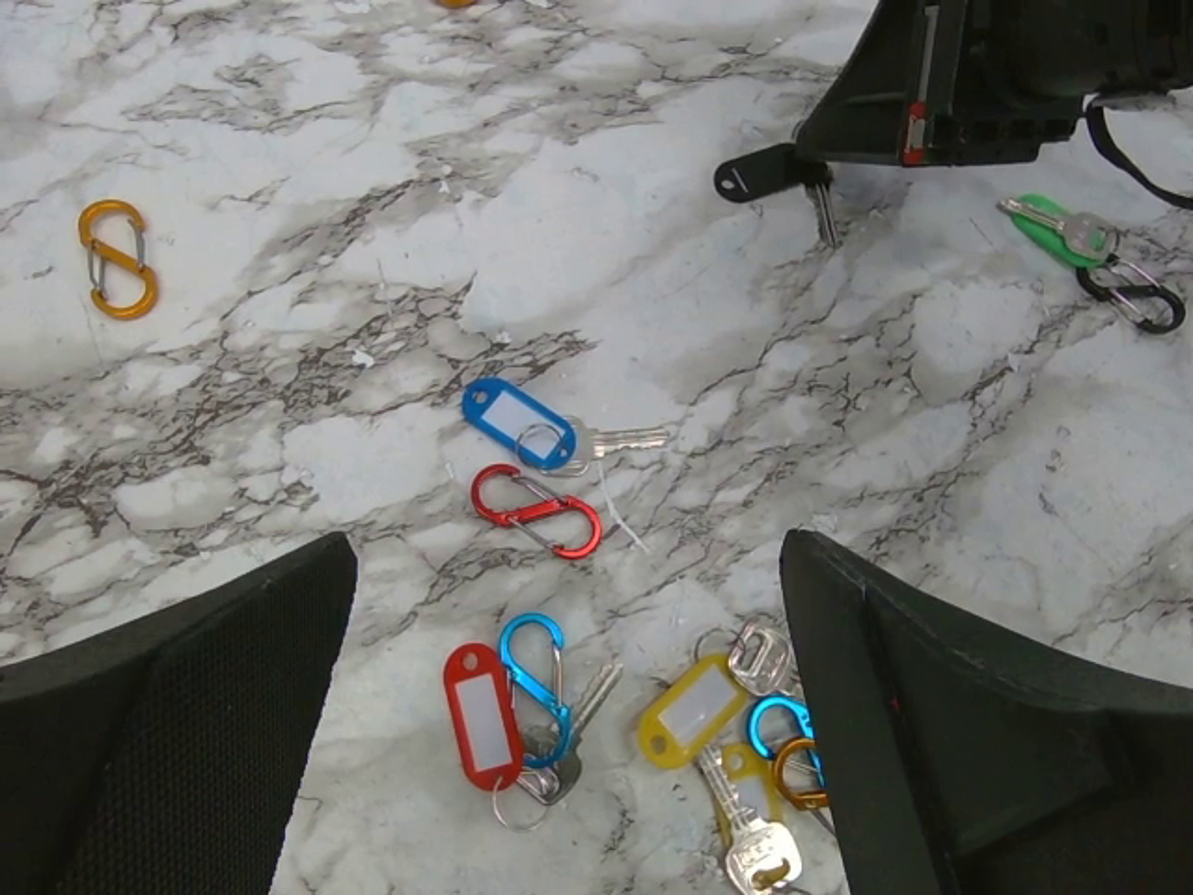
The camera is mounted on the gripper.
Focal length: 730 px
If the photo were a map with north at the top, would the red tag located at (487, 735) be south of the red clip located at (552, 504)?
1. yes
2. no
1.
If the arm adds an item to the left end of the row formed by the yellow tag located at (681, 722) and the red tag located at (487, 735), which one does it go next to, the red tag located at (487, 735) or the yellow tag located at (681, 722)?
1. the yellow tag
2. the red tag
2.
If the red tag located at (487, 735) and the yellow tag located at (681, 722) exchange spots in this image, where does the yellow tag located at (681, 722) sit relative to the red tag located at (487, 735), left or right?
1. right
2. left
2.
